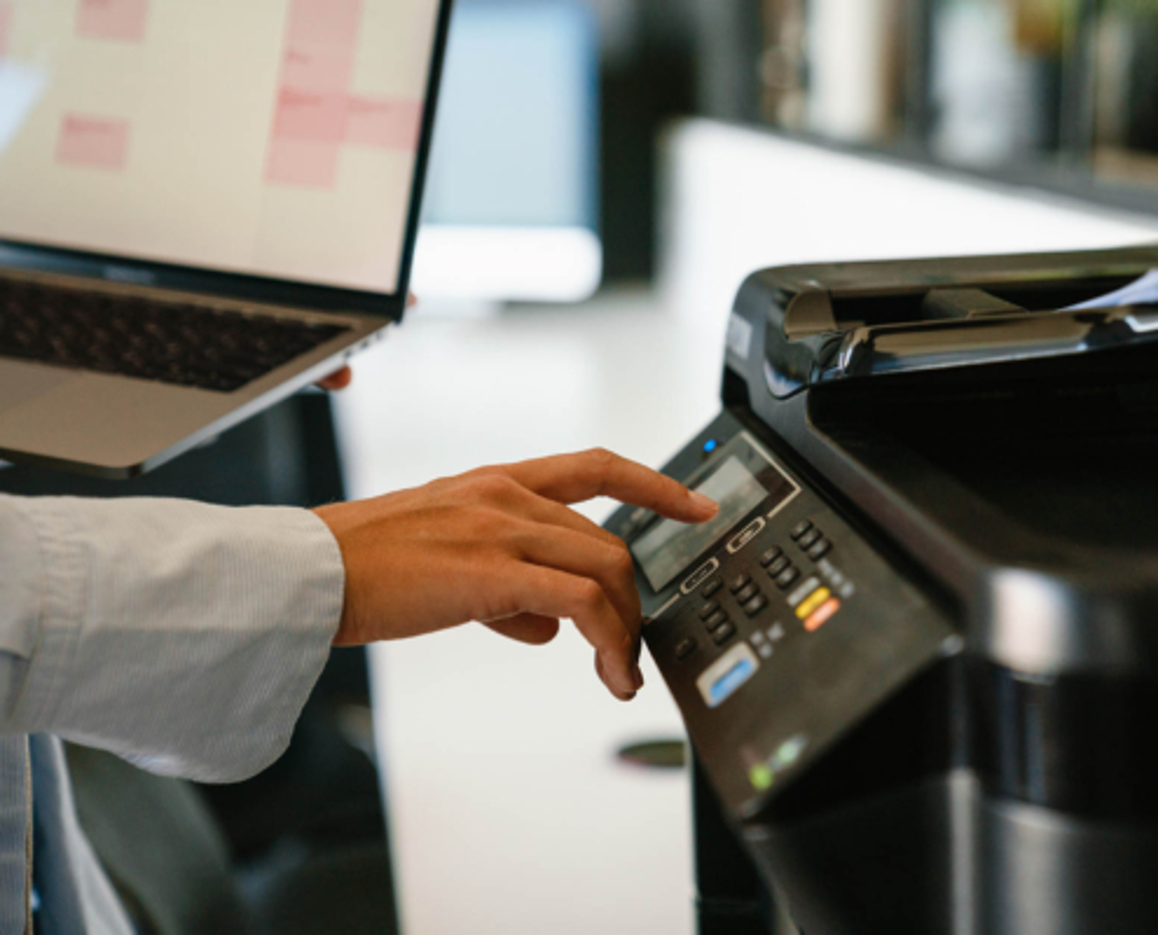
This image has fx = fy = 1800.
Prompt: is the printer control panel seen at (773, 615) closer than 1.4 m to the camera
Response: yes

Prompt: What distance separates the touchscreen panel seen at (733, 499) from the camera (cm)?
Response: approximately 89.2 cm

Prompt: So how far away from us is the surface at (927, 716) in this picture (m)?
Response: approximately 0.702 m

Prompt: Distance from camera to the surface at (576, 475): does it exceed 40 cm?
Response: yes

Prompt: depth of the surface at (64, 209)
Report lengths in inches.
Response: approximately 51.9 in

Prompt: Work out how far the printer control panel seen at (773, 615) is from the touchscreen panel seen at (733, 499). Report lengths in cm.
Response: approximately 12.3 cm

